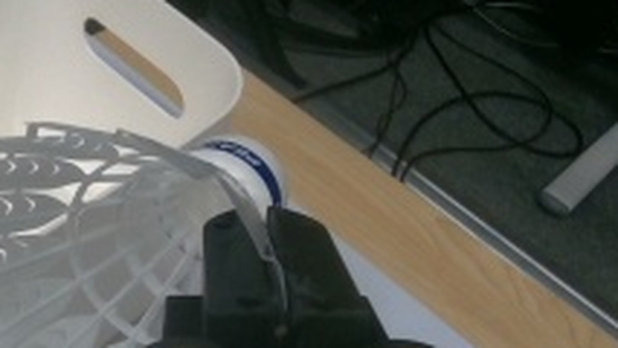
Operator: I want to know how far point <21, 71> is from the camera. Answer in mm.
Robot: 375 mm.
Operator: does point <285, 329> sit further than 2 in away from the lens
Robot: Yes.
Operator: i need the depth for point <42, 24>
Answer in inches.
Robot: 13.9 in.
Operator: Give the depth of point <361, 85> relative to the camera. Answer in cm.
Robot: 162.4 cm.
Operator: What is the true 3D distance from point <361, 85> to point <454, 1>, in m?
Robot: 0.511 m.
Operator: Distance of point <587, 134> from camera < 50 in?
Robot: No.
